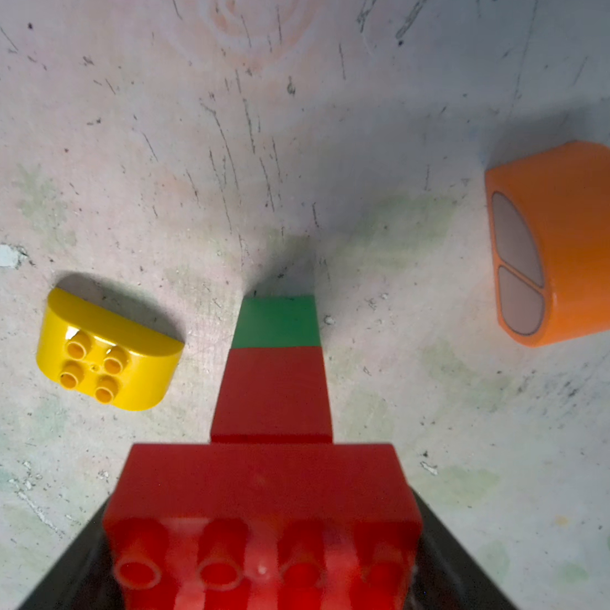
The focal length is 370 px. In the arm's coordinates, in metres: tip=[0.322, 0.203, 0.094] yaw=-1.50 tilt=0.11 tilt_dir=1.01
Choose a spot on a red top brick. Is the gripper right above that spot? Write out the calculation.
Red top brick: pixel (263, 492)
Where the gripper would land: (271, 331)
Gap right in the picture ≈ 0.003 m
Gap up in the picture ≈ 0.028 m, after correcting for the viewing angle (in raw pixels, the point is below the landing spot)
Picture right, in the arm's axes = (cos(yaw), sin(yaw)) = (cos(-1.50), sin(-1.50)) = (0.071, -0.997)
Picture up, in the arm's axes = (-sin(yaw), cos(yaw)) = (0.997, 0.071)
Move = gap right · picture right + gap up · picture up = 0.003 · (0.071, -0.997) + 0.028 · (0.997, 0.071) = (0.028, -0.001) m
Goal = tip + move = (0.322, 0.203) + (0.028, -0.001) = (0.350, 0.202) m
Length of the move = √(0.028² + (-0.001)²) = 0.028 m
Lined up (within 0.02 m)? 0.028 ≥ 0.02, so no
